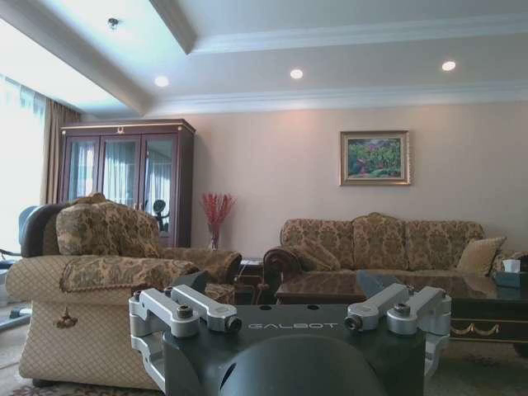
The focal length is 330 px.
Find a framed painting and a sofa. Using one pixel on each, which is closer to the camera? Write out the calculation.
Framed painting: at (374, 157), depth ≈ 369.6 cm
Sofa: at (379, 243), depth ≈ 331.1 cm
Depths: 331.1 < 369.6
Closer: sofa
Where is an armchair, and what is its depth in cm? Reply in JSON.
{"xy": [99, 280], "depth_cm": 146.6}
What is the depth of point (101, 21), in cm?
261.9
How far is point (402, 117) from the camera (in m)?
3.710
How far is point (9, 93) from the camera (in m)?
3.355
